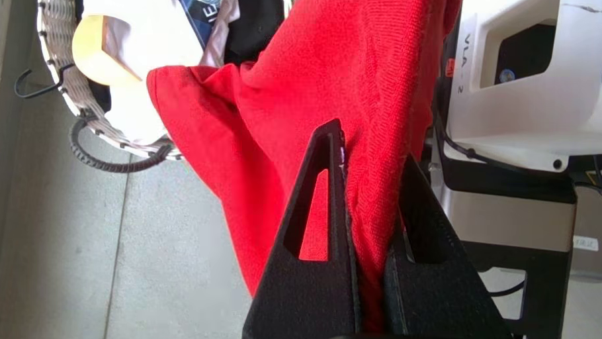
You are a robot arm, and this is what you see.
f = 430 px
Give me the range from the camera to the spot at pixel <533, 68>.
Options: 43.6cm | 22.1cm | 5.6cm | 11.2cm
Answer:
43.6cm
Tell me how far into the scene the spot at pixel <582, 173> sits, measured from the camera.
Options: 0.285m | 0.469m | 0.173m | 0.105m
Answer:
0.469m
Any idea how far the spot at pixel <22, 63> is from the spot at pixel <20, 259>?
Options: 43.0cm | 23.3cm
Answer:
43.0cm
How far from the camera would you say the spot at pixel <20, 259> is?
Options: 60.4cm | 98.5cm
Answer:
98.5cm
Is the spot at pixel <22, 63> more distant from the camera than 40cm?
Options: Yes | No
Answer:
Yes
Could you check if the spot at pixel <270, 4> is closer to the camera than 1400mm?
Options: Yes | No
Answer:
Yes
